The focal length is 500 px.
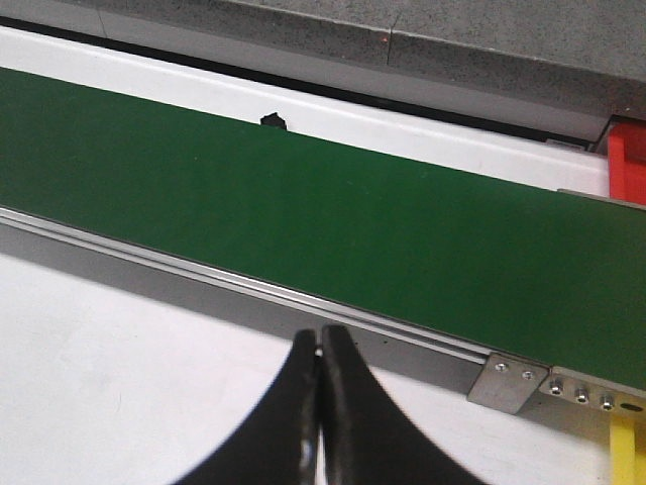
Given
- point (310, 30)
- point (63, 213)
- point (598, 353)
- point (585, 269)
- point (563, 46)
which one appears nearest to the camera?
point (598, 353)

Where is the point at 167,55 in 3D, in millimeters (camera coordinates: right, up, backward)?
(-188, 217, -617)

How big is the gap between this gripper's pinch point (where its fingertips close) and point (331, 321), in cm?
24.2

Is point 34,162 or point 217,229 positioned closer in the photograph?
point 217,229

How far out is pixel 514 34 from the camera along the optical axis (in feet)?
1.57

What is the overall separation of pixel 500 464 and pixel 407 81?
0.37m

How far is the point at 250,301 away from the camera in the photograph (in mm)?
396

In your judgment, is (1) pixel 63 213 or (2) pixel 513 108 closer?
(1) pixel 63 213

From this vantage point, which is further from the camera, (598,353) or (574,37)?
(574,37)

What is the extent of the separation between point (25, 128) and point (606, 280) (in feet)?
1.52

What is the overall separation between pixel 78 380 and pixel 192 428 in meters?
0.09

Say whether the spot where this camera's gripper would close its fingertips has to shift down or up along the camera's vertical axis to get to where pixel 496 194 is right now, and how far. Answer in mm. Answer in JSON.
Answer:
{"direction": "up", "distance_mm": 59}

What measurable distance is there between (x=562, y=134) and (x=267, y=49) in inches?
12.92

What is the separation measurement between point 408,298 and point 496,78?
271 mm

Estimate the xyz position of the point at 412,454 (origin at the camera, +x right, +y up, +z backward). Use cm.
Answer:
(1.2, -3.0, -6.7)

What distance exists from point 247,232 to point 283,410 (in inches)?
10.88

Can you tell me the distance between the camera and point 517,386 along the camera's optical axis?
31.1cm

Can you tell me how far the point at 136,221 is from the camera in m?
0.35

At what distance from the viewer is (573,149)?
0.52m

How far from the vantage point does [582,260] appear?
339 millimetres

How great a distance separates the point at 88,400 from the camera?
0.34 meters

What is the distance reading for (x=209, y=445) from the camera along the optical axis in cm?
32.6

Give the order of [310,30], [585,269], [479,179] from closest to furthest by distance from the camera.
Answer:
[585,269]
[479,179]
[310,30]

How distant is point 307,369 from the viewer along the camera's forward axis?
0.301 feet

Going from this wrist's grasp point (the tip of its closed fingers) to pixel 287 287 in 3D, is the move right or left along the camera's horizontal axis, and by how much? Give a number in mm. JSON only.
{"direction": "left", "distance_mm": 24}

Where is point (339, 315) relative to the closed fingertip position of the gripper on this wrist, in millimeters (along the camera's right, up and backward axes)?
(10, -23, -205)

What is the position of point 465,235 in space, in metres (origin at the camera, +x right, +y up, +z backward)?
(0.103, -0.004, -0.352)
